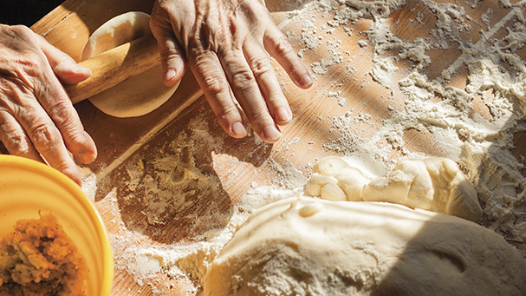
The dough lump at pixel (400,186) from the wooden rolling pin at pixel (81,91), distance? ~29.3 cm
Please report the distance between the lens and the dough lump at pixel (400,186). 51.4 cm or so.
